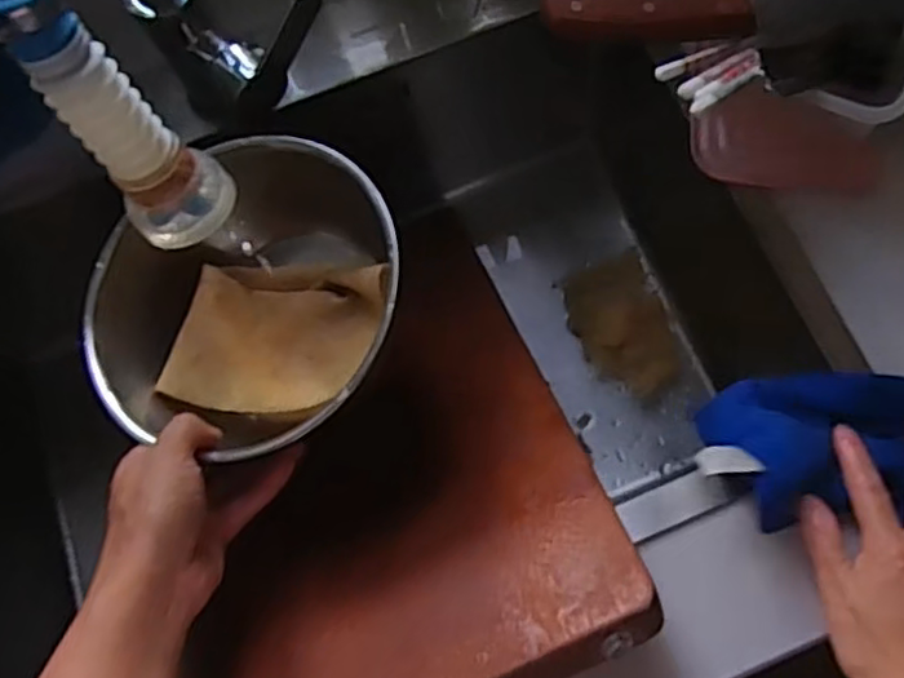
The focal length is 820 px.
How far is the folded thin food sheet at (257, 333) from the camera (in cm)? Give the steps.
Opposite edges: (172, 346), (373, 344)
Real size ≈ 12.5 cm
Apparent size = √((373 - 172)² + (346 - 344)²) = 201 px
Depth = focal length × real size / apparent size = 820 × 12.5 / 201 = 51.0 cm
